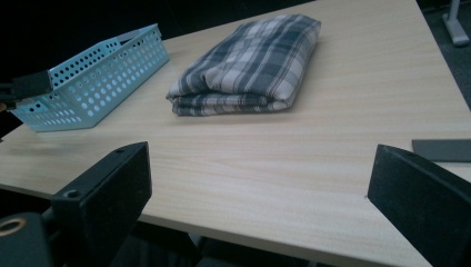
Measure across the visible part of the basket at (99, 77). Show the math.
Physical size ≈ 33.0 cm
Opposite edges: (35, 130), (154, 24)
Size in pixels = sqrt((154 - 35)^2 + (130 - 24)^2) = 159 px
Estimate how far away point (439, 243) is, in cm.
6.3
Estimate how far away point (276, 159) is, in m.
0.211
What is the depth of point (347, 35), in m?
0.362
